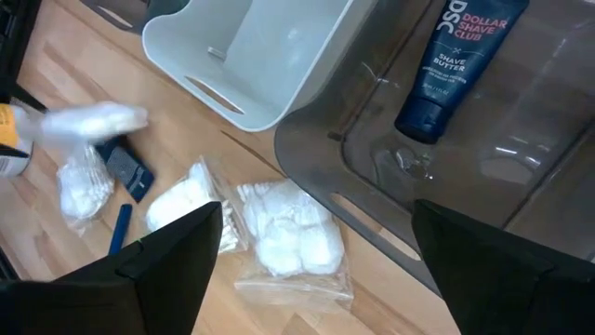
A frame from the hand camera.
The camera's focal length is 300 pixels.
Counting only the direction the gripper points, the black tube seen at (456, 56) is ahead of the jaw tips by 10 cm.
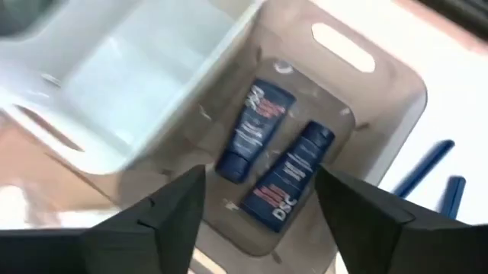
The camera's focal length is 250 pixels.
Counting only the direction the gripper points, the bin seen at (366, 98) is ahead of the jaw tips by 13 cm.
